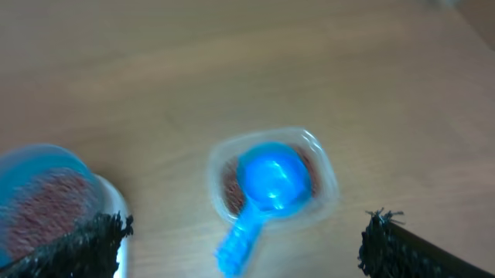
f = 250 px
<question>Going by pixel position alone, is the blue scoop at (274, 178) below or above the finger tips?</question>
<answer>above</answer>
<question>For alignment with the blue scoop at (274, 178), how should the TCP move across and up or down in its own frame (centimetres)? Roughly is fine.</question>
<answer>4 right, 14 down</answer>
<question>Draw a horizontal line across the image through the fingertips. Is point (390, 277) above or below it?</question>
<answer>below</answer>
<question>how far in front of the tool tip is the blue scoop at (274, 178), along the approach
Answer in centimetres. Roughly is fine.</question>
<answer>24</answer>
